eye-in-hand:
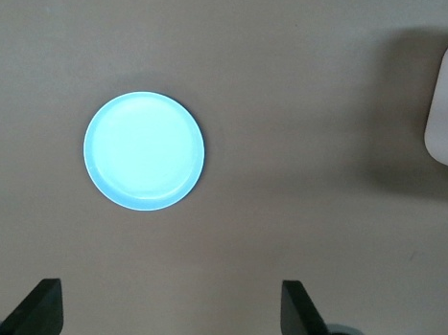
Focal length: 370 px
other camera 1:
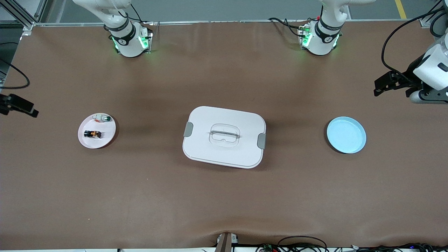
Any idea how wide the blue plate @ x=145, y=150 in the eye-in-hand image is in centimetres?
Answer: 19.0
